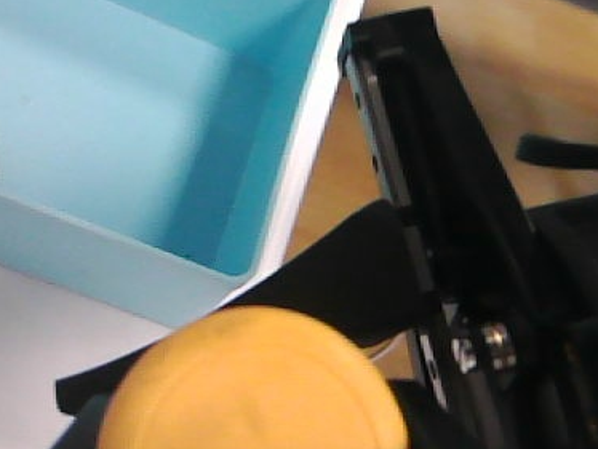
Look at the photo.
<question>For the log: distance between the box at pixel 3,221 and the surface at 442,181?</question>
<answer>28.2 cm or so.</answer>
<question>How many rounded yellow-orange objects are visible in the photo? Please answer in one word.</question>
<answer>One</answer>
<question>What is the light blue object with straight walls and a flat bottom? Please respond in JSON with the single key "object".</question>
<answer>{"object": "box"}</answer>
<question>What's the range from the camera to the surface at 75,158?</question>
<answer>Roughly 49.1 cm.</answer>
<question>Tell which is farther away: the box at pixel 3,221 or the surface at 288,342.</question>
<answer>The box at pixel 3,221, by depth.</answer>
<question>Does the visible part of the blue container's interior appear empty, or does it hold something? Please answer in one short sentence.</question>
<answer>The visible part of the container's interior appears empty.</answer>
